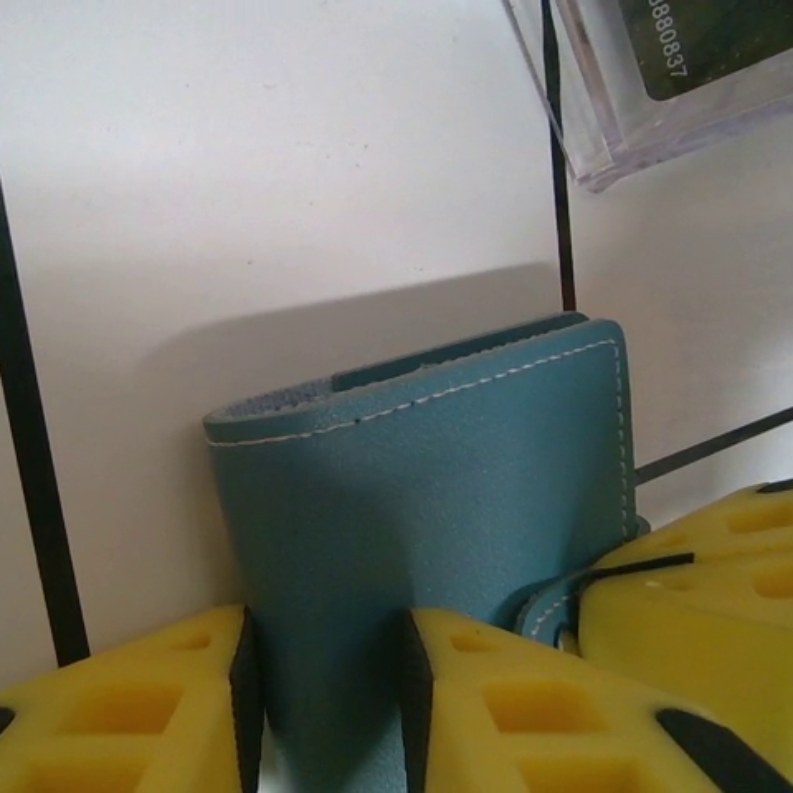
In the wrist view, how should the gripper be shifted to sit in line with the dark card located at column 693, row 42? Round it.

Move 0.06 meters right and 0.08 meters up to align with the dark card located at column 693, row 42.

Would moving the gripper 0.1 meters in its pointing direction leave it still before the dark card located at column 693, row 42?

no

